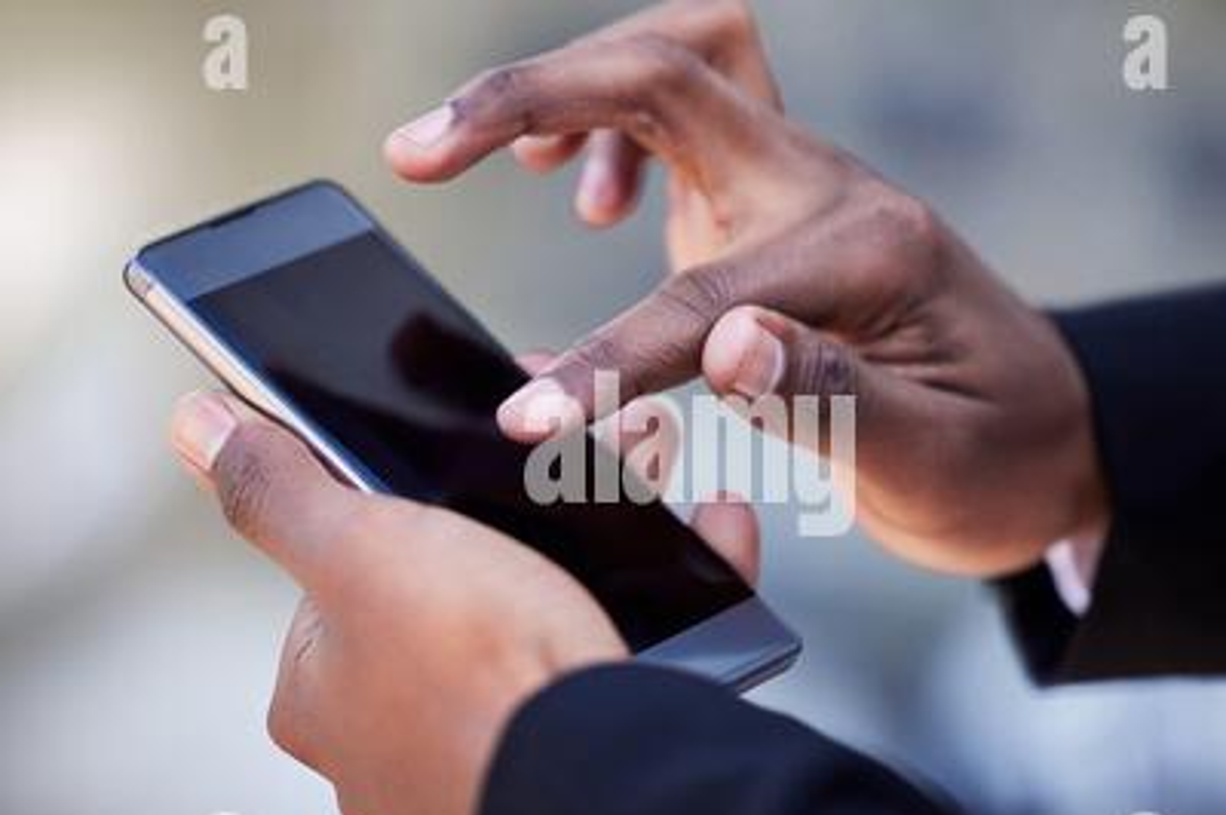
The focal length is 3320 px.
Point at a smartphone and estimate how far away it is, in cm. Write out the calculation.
Pixel: (433, 415)
Edge pixels: (188, 231), (776, 672)
Size in pixels = √((776 − 188)² + (672 − 231)²) = 735 px
Actual size ≈ 13.6 cm
Depth = focal length × actual size ÷ size in pixels = 3320 × 13.6 ÷ 735 = 61.4 cm
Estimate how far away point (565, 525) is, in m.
0.609
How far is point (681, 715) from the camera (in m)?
0.512
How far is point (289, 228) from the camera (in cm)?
63.9
